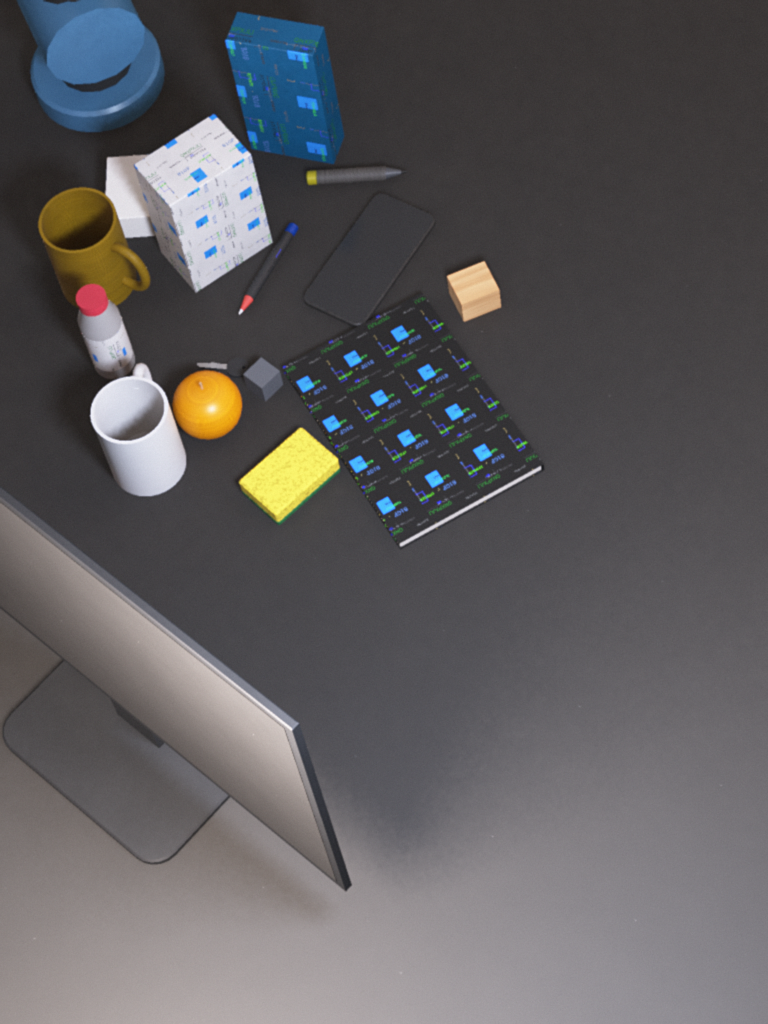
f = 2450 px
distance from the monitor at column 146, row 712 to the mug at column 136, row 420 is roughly forty centimetres
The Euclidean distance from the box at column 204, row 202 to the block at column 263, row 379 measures nineteen centimetres.
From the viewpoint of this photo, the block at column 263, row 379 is two hundred forty-six centimetres away.
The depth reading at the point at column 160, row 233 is two hundred fifty-two centimetres.
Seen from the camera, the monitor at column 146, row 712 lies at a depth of two hundred fifteen centimetres.
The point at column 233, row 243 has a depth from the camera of two hundred fifty-two centimetres.
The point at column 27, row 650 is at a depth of two hundred thirty-seven centimetres.
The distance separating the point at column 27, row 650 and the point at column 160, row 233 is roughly forty-six centimetres.
